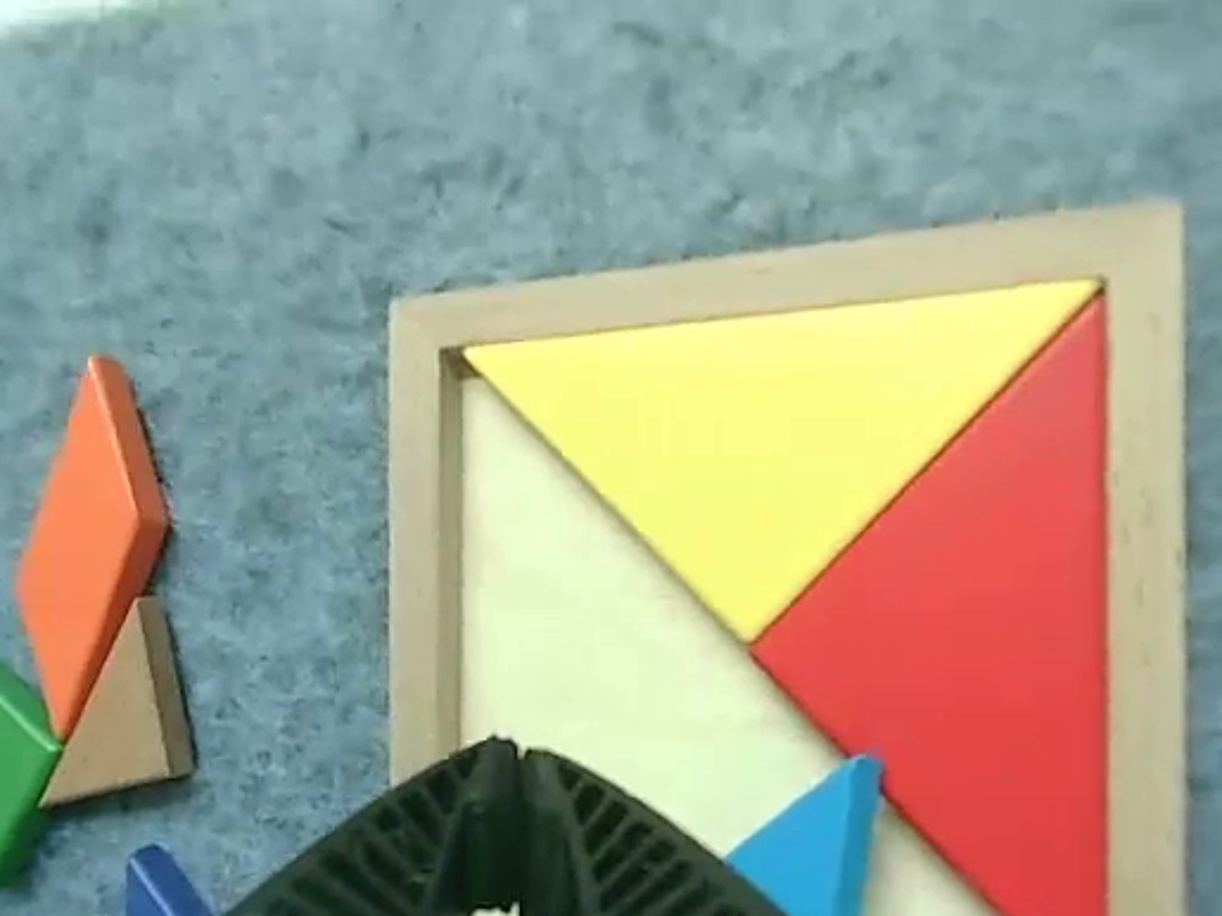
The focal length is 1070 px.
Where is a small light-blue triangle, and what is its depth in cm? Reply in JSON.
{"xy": [810, 853], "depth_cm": 15.5}
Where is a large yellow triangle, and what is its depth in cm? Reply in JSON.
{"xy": [777, 452], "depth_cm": 16.2}
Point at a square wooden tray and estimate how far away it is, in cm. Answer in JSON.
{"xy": [425, 594], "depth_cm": 18.4}
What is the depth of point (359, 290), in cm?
19.8
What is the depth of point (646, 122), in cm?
17.9
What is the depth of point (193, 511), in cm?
21.1
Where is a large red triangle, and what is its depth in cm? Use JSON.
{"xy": [976, 641], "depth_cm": 15.1}
